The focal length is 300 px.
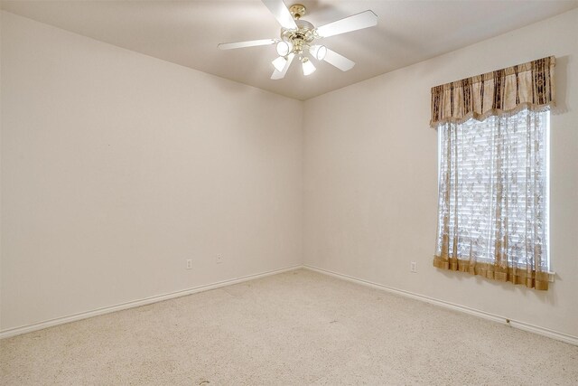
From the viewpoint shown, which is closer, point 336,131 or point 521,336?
point 521,336

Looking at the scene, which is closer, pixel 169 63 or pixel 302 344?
pixel 302 344

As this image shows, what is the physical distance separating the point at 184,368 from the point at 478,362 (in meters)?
2.00

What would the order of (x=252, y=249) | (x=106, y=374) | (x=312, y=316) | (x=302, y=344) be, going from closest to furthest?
(x=106, y=374) < (x=302, y=344) < (x=312, y=316) < (x=252, y=249)

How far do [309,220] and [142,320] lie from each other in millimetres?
2589

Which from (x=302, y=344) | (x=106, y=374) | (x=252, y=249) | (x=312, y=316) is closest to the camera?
(x=106, y=374)

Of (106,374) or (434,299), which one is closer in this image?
(106,374)

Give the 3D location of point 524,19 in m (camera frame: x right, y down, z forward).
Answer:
(1.92, -1.41, 2.42)

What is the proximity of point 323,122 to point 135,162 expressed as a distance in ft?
8.33

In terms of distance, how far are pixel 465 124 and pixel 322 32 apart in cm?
172

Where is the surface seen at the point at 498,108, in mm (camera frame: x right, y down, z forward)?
(1856, -754, 2631)

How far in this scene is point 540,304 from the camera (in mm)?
2449

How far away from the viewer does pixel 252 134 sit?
4.00 metres

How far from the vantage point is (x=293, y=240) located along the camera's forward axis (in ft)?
14.8

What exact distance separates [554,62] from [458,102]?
2.36 ft

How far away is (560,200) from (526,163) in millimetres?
374

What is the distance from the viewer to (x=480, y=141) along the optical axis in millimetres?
2773

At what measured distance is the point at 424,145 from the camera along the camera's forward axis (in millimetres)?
3211

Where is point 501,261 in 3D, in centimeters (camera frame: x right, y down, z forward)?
(187, 60, 261)

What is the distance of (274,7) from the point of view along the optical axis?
1822 mm

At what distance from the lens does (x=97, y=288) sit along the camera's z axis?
2.80 metres

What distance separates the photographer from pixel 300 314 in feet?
9.32

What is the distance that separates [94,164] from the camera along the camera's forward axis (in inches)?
109
